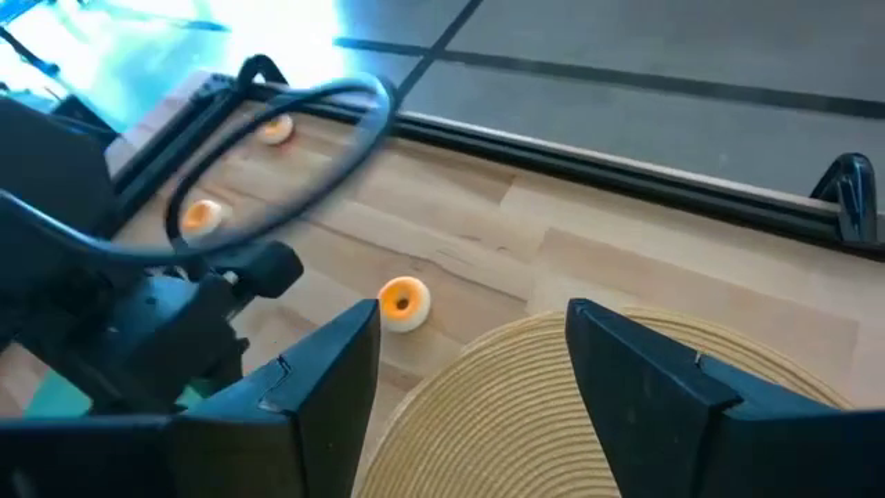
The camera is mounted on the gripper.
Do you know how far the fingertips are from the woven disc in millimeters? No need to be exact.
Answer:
243 mm.
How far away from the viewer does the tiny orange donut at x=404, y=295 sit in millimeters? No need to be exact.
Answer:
388 mm.
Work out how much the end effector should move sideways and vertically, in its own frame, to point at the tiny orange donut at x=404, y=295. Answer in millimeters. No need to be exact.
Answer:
42 mm to the left and 120 mm down.
